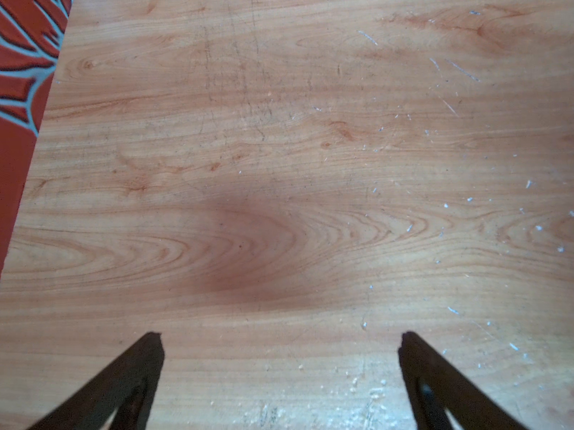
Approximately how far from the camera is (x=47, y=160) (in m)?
0.216

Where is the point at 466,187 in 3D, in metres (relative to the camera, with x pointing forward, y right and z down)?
(0.192, 0.139, -0.020)

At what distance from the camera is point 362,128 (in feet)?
0.682

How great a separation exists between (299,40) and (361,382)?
277 millimetres

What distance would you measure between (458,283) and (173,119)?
26.4 centimetres

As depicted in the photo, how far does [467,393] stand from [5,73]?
400 mm

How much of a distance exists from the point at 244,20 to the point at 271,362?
0.975 feet

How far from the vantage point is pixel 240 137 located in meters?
0.212

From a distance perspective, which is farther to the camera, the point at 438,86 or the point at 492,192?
the point at 438,86

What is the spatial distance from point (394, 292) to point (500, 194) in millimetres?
109

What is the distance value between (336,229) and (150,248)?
15.0 centimetres

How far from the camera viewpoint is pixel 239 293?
0.593 ft

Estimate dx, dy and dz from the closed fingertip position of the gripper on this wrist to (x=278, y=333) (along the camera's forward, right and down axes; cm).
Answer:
(7.7, -0.3, 3.1)

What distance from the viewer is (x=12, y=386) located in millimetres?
172

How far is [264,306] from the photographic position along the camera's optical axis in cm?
17.8

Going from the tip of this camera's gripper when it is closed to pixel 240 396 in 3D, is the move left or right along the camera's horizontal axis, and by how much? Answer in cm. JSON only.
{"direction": "left", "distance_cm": 2.8}

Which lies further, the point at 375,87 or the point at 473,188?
the point at 375,87

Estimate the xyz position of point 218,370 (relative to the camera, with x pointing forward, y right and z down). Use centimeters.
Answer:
(16.9, -4.8, 10.2)

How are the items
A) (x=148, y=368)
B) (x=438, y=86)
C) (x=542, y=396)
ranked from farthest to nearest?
(x=438, y=86), (x=542, y=396), (x=148, y=368)

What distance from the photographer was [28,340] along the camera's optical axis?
0.179 m

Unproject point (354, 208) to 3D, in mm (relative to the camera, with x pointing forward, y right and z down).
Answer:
(192, 53, -5)

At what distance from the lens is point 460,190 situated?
0.192 m

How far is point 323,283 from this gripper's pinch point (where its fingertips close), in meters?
0.089

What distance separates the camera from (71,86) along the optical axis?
0.235m

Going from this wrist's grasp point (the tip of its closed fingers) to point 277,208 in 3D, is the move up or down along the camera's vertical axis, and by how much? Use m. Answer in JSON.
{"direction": "up", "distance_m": 0.053}

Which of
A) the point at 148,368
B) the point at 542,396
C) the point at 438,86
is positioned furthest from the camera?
the point at 438,86

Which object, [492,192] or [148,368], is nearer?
[148,368]
